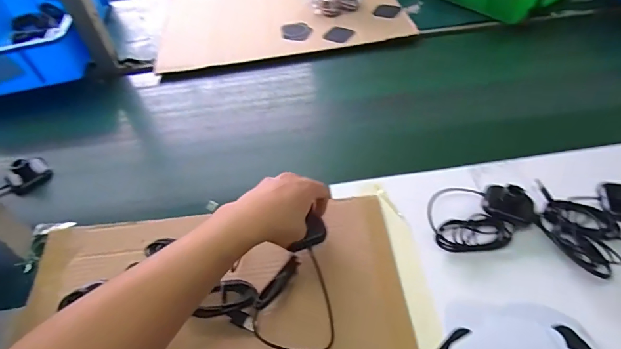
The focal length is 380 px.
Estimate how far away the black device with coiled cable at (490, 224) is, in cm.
46.7
